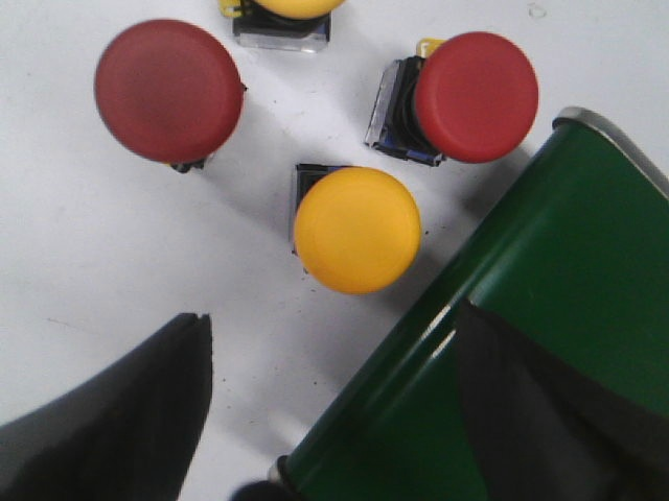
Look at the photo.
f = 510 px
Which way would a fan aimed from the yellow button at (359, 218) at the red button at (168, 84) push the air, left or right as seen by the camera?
Left
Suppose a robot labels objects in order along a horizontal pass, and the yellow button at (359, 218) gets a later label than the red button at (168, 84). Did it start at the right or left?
Left
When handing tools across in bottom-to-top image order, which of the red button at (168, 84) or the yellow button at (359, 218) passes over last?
The red button
